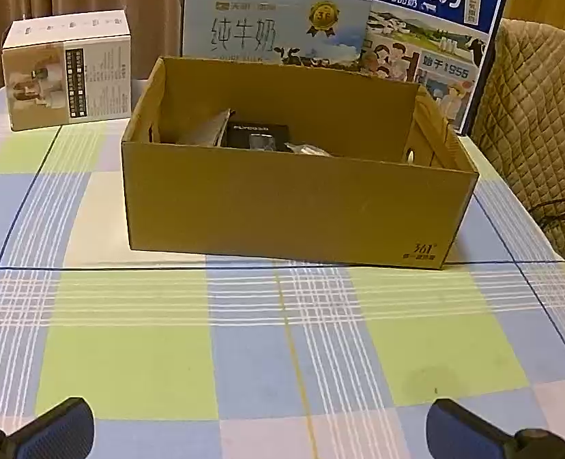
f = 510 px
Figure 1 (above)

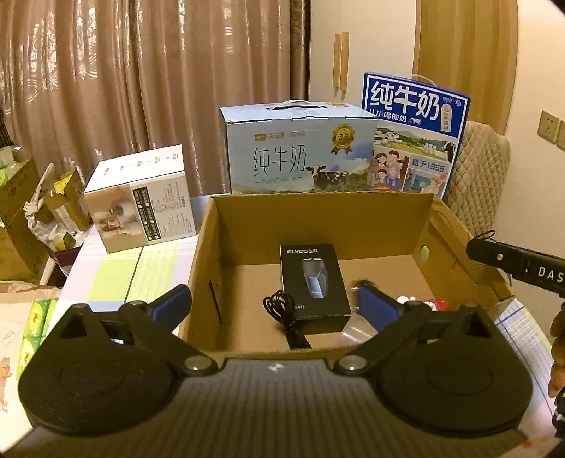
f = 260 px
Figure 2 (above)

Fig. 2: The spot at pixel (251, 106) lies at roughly 44.4 centimetres from the camera.
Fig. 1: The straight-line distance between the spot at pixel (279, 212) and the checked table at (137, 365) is 19.1 centimetres.
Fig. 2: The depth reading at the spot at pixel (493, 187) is 66.4 centimetres.
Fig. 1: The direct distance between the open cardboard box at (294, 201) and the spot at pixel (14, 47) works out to 44.0 centimetres.
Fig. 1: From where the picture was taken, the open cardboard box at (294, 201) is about 47.0 centimetres away.
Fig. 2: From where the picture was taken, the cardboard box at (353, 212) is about 35.7 centimetres away.
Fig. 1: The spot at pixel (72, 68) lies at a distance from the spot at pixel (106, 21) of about 9.4 centimetres.
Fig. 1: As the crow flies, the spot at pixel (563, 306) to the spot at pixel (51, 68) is 71.1 centimetres.
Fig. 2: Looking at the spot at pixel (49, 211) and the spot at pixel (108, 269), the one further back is the spot at pixel (49, 211).
